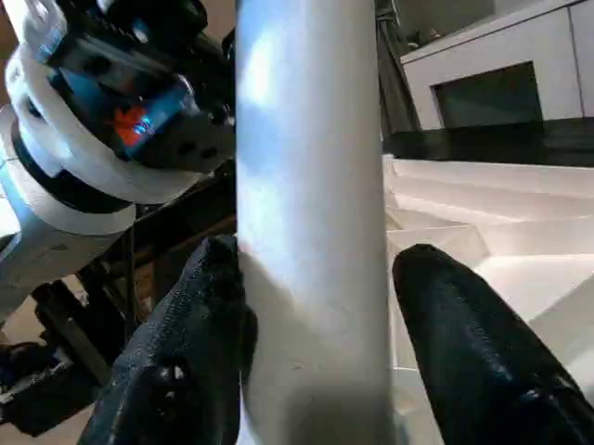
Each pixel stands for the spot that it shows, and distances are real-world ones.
Input: Quick check: how far is point (x=397, y=207) from point (x=483, y=258)? Roughly is fine. Don't use digits.
Output: nineteen centimetres
Input: Okay, how far behind point (x=483, y=258) does point (x=389, y=166) sit? Roughly is fine. Don't use digits.
Output: thirty-two centimetres
Input: Determine whether point (x=397, y=207) or point (x=456, y=237) is closer to the camera.
Output: point (x=456, y=237)
Input: Distance, point (x=456, y=237) to point (x=389, y=166)? Roughly is fine. Don't use digits.
Output: thirty-two centimetres
